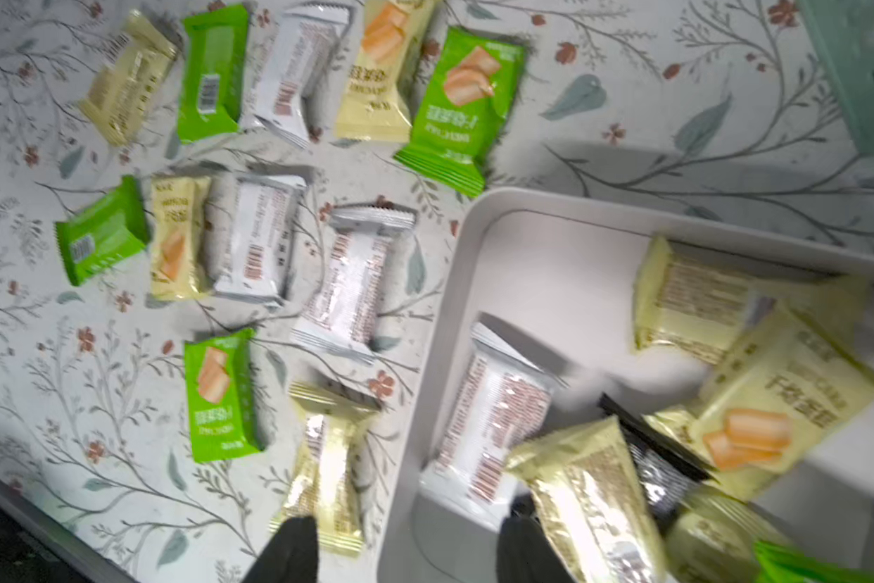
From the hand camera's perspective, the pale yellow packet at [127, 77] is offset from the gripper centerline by 0.05 m up.
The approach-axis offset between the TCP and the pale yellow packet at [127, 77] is 0.31 m.
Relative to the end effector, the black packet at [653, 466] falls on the right.
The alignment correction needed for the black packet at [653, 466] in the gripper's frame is 0.10 m right and 0.07 m down.
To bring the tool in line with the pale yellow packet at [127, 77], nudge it left.
